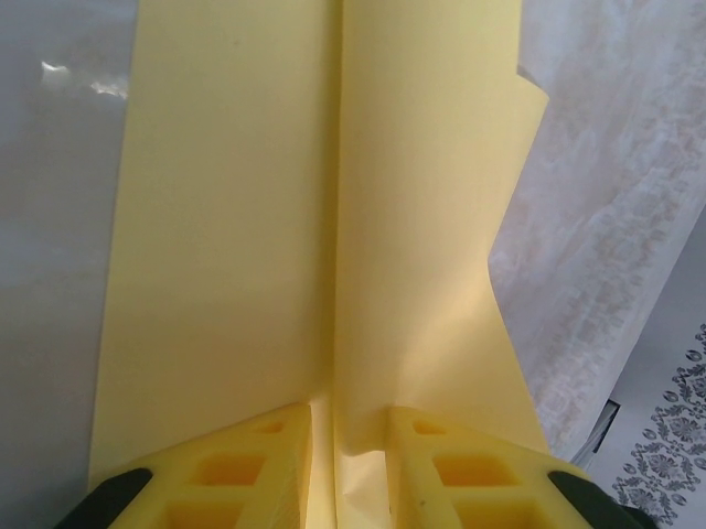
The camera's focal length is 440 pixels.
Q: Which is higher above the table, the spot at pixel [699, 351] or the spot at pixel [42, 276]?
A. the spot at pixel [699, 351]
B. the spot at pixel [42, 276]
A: A
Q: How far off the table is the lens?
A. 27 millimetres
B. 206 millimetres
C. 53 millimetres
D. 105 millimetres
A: C
